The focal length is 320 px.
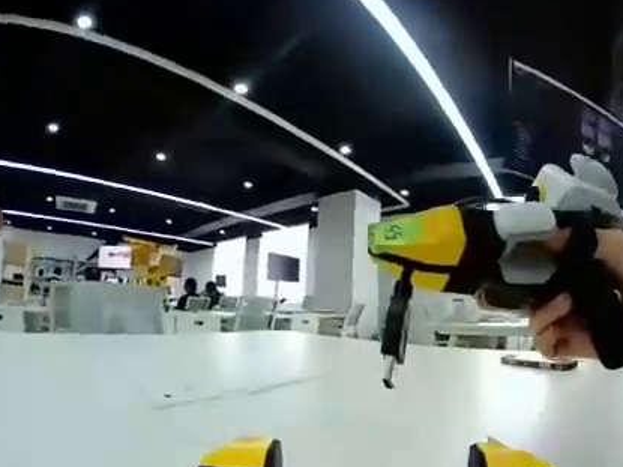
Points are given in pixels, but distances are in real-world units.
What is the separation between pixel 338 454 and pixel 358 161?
4.273 meters

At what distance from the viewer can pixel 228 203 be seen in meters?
5.821

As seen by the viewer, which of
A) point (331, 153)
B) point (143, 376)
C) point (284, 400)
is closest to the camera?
point (284, 400)

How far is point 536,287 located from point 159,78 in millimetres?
3351

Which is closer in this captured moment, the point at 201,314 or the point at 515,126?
the point at 515,126

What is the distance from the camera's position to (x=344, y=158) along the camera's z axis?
382.6 cm

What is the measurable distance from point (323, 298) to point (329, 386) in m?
4.132

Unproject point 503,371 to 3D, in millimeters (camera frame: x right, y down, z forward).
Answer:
(312, 220, 411)

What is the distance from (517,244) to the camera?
139mm

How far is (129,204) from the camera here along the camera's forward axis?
5344mm

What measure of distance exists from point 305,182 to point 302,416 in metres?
4.785

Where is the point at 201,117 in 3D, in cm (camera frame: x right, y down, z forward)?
(-128.3, -134.8, 332.1)

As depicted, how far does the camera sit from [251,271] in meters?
6.055

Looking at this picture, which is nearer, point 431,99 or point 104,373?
point 104,373

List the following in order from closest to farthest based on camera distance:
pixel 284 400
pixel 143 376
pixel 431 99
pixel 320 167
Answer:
pixel 284 400
pixel 143 376
pixel 431 99
pixel 320 167

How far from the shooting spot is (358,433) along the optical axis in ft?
0.717

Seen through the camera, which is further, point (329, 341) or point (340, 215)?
point (340, 215)

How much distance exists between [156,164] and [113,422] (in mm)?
4728

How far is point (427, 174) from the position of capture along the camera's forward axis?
14.326 feet

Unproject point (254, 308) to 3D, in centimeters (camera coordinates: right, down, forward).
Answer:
(-50.2, 62.7, 264.8)

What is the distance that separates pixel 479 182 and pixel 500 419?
4.825 meters

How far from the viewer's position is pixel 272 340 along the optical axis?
87.1cm

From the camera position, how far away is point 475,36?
188.7cm
